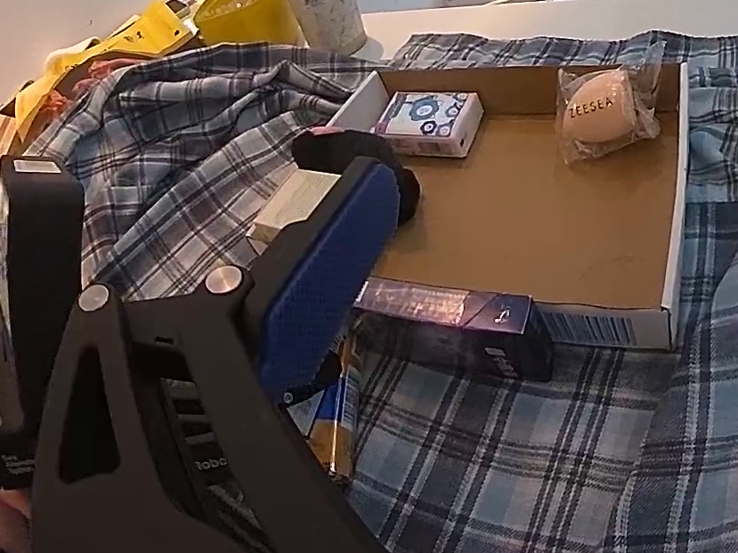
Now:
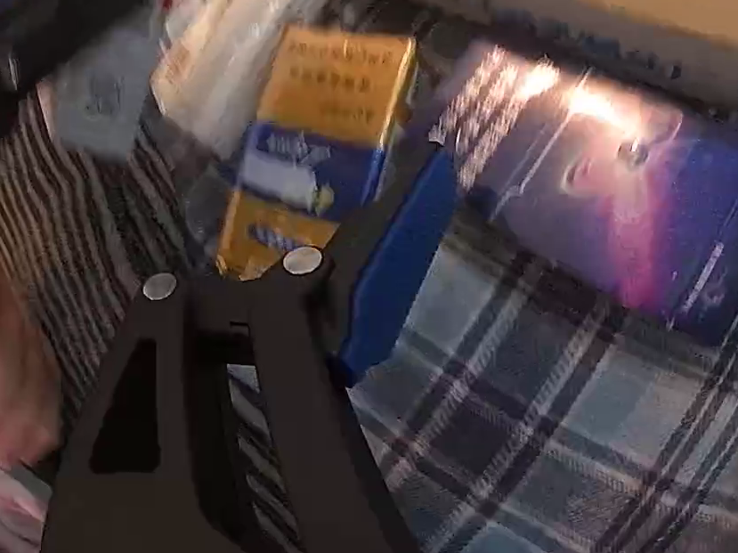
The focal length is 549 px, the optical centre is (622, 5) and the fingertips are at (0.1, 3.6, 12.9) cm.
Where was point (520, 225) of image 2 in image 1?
[423, 405]
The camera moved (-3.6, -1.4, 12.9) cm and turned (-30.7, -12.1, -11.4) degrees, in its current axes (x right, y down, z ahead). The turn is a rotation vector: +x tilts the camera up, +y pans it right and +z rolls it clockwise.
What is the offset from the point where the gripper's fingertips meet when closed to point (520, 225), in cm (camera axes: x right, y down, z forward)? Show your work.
Same point in image 1: (423, 405)
Lens distortion: too large to triangulate
Depth ≈ 11.9 cm
Right of the camera ≈ -2.4 cm
Down from the camera ≈ 5.1 cm
Offset = (right, down, depth) - fingertips = (-2.4, 5.1, 11.9) - (0.1, 3.6, 12.9) = (-2.5, 1.5, -1.0) cm
Between the fingers? maybe
